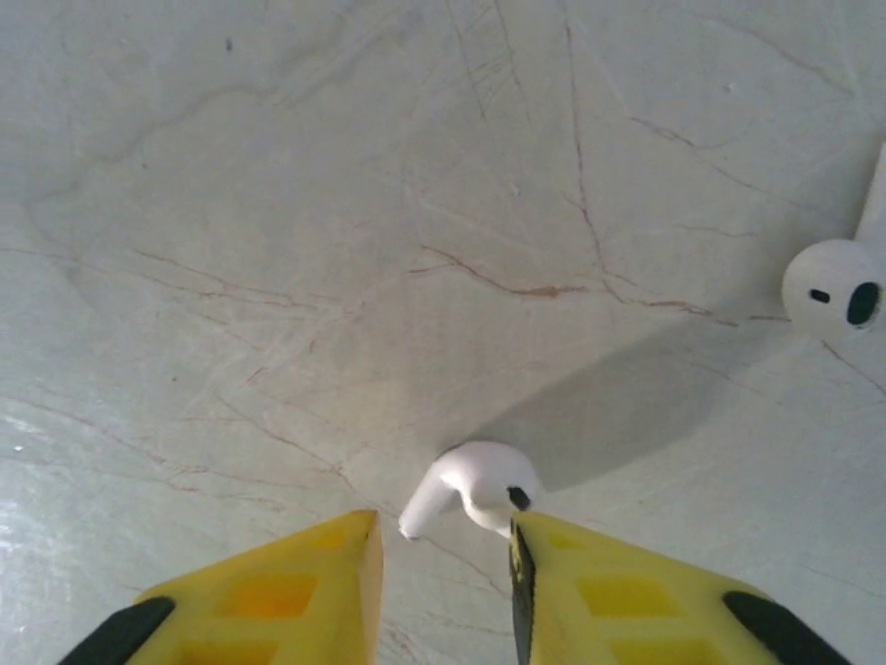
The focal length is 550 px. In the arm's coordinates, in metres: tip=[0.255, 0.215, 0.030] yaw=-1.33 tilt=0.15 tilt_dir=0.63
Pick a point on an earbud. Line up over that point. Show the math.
Earbud: pixel (835, 280)
Going straight down, the gripper lands at: (448, 491)
Error right in the picture ≈ 0.058 m
Error up in the picture ≈ 0.044 m
Picture right, in the arm's axes = (cos(yaw), sin(yaw)) = (cos(-1.33), sin(-1.33)) = (0.238, -0.971)
Picture up, in the arm's axes = (-sin(yaw), cos(yaw)) = (0.971, 0.238)
Move = error right * picture right + error up * picture up = 0.058 * (0.238, -0.971) + 0.044 * (0.971, 0.238) = (0.057, -0.046) m
New position = tip + move = (0.255, 0.215) + (0.057, -0.046) = (0.312, 0.169) m
Distance to move = sqrt(0.057^2 + (-0.046)^2) = 0.073 m
Already lined up (within 0.02 m)? 0.073 >= 0.02, so no
